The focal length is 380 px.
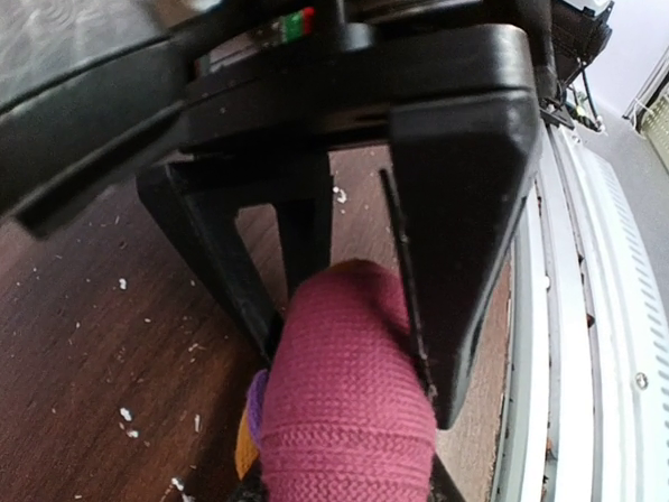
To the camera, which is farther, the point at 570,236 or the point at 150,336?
the point at 570,236

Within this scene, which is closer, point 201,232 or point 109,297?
point 201,232

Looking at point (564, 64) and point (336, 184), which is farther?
point (564, 64)

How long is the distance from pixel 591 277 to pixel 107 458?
0.26 meters

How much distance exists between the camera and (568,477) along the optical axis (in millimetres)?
112

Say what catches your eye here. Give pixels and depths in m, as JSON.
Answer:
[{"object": "maroon sock", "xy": [349, 410], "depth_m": 0.067}]

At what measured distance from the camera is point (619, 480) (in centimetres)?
11.2

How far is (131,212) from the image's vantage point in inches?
5.85

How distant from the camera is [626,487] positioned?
0.356 ft

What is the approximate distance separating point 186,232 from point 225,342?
0.163ft

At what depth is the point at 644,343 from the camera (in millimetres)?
167

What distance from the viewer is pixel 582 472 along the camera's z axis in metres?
0.11

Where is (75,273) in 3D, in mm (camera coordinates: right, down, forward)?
(-101, 8, 124)

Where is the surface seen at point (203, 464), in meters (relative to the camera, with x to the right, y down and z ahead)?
(-0.040, 0.064, 0.096)

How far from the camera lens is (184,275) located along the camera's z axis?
0.447ft

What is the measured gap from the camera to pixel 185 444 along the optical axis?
9.8 centimetres

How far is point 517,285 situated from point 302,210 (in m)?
0.12

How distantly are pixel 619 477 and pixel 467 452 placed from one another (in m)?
0.08
